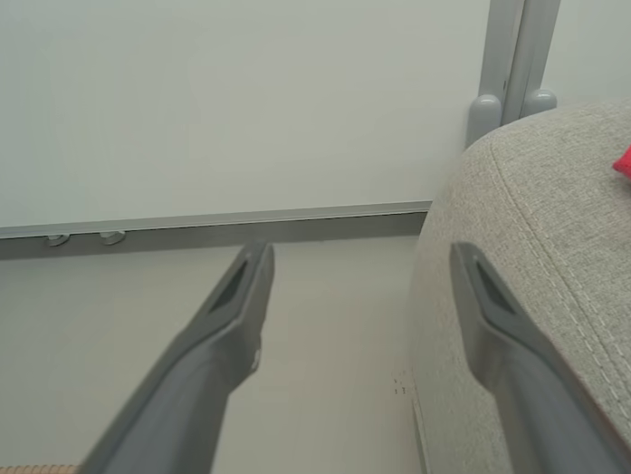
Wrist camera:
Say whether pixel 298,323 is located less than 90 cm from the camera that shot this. Yes.
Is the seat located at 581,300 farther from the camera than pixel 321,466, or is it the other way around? Pixel 321,466.
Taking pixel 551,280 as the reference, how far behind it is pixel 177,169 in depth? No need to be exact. ~44 cm.
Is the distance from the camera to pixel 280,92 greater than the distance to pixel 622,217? Yes.
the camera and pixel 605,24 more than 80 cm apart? No.
